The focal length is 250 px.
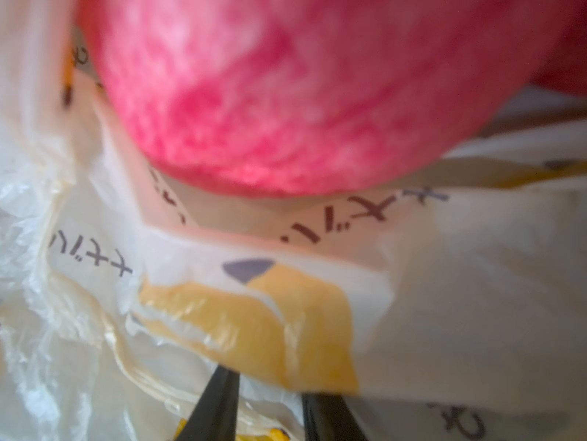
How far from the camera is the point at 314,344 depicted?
0.226 ft

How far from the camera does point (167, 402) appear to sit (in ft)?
0.350

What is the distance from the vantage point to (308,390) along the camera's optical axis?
0.067m

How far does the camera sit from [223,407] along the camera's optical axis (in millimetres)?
66

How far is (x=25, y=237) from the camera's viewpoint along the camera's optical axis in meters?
0.096

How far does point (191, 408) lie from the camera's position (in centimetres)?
10.2

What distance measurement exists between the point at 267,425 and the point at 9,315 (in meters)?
0.130

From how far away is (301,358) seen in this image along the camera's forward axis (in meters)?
0.069

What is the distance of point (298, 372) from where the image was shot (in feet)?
0.224

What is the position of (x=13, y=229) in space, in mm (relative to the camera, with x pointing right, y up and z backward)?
(-121, -4, -95)

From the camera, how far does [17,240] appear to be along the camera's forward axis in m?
0.097

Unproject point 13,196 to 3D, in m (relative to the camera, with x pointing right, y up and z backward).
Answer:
(-0.109, 0.009, -0.086)

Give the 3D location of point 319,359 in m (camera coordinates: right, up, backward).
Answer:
(0.007, -0.036, -0.069)
